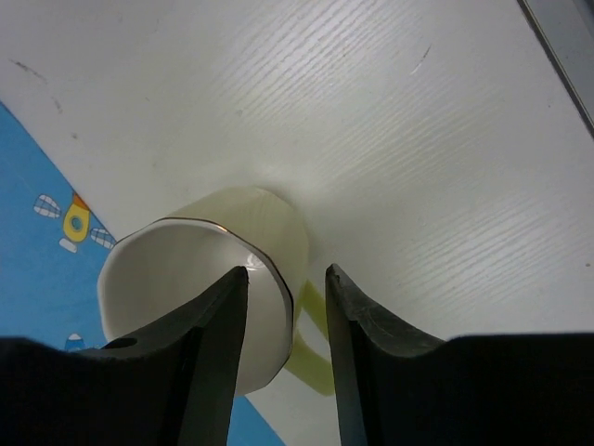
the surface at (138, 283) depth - 16.3 cm
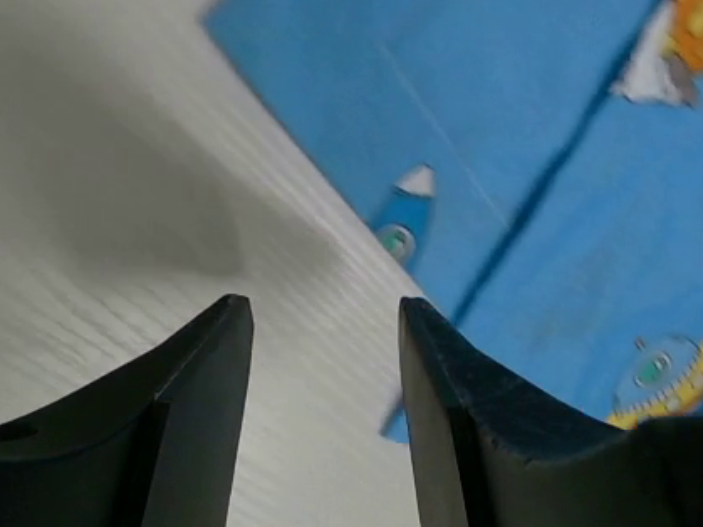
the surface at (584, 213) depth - 18.0 cm
